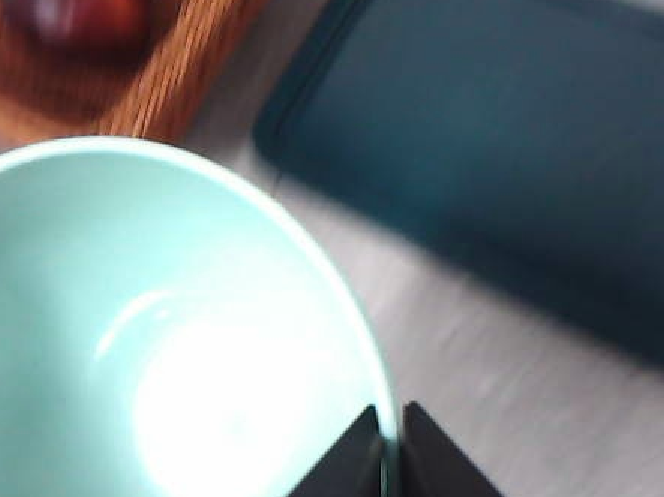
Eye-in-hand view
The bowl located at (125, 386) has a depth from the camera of 7.0 inches.
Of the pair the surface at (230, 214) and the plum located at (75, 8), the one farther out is the plum located at (75, 8).
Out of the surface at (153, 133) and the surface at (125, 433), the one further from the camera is the surface at (153, 133).
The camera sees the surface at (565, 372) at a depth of 11.0 inches.
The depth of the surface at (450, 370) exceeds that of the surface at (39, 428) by 4.7 inches.
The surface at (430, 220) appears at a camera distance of 12.3 inches.
